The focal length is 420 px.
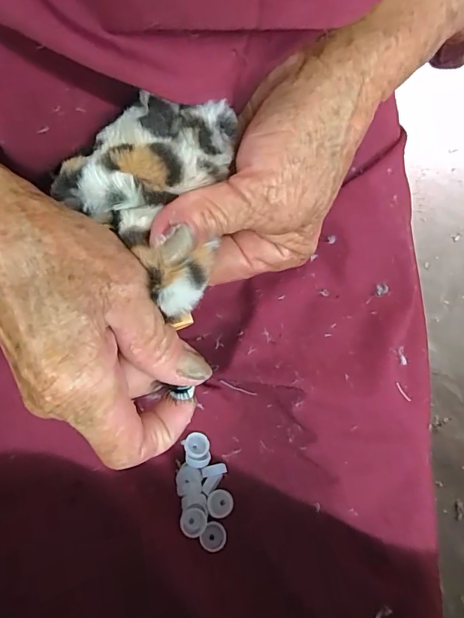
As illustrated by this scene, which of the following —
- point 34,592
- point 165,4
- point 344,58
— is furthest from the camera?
point 34,592

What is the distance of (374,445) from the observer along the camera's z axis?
24.2cm

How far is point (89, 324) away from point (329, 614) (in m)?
0.221

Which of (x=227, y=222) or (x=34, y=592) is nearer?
(x=227, y=222)

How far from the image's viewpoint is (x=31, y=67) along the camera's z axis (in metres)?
0.147

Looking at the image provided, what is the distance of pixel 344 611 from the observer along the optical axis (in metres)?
0.241

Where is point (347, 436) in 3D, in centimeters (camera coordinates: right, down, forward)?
(6.7, 7.4, 24.6)

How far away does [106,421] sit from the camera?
0.513ft

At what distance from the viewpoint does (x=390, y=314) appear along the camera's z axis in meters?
0.270

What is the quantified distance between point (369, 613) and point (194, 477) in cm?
12.6

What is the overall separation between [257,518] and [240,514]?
1.1 cm

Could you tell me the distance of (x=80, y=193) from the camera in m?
0.174

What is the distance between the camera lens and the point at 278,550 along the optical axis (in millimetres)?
264

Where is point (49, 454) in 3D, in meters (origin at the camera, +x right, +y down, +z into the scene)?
(-0.110, 0.087, 0.256)

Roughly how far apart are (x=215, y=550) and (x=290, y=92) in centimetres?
26.1

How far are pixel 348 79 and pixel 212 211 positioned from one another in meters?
0.071

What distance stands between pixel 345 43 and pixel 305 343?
0.159 metres

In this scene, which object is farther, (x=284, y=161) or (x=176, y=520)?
(x=176, y=520)

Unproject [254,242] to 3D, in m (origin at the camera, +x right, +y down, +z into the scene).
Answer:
(0.010, -0.030, 0.193)

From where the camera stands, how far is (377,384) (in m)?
0.244

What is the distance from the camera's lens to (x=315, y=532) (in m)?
0.261

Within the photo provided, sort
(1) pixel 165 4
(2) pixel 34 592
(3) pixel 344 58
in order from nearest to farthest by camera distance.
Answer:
(1) pixel 165 4 < (3) pixel 344 58 < (2) pixel 34 592
